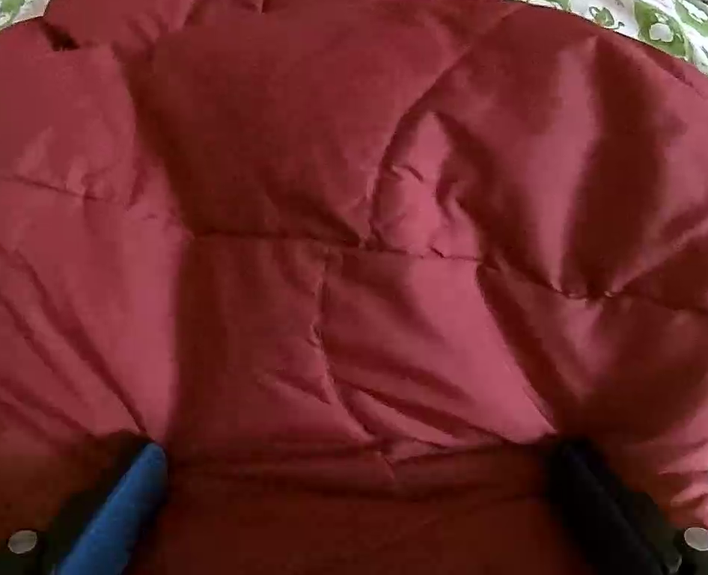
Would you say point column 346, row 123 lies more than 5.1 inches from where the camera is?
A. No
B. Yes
A
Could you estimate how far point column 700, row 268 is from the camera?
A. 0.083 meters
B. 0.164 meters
A
